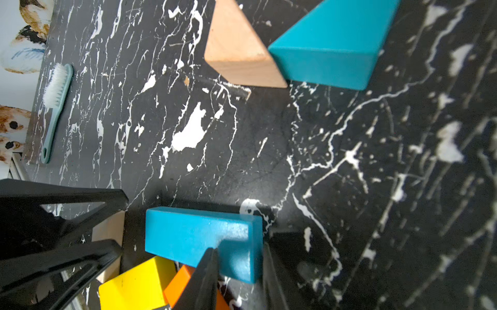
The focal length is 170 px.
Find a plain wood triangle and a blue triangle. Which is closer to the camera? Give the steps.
Plain wood triangle: at (237, 54), depth ≈ 8.5 cm
Blue triangle: at (327, 51), depth ≈ 6.4 cm
Comparison: 6.4 < 8.5
Answer: blue triangle
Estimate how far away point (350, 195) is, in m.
0.082
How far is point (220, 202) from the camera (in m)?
0.117
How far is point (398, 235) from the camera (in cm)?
7.3
